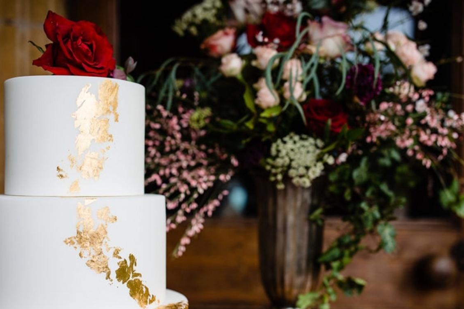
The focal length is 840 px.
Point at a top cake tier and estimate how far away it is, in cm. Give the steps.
Pixel: (73, 136)
Opposite edges: (5, 131), (143, 142)
Apparent span = sqrt((143 - 5)^2 + (142 - 131)^2) = 138 px
Actual span ≈ 15.7 cm
Distance from the camera = focal length * actual span / apparent span = 840 * 15.7 / 138 = 95.6 cm
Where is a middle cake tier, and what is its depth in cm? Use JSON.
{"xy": [72, 256], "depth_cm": 93.6}
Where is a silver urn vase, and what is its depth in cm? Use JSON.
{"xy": [286, 250], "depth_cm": 124.8}
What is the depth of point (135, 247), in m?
0.97
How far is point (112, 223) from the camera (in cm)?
95.4
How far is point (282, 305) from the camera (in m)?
1.27
